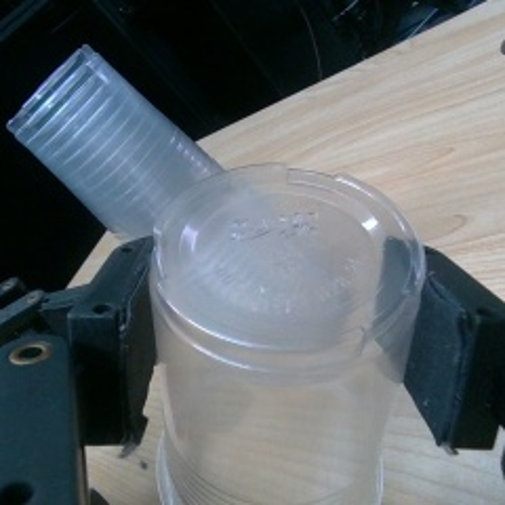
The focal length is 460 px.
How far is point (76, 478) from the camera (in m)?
0.047
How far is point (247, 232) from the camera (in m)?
0.092
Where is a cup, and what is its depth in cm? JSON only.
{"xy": [287, 268], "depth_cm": 8.5}
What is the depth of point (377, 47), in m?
1.743
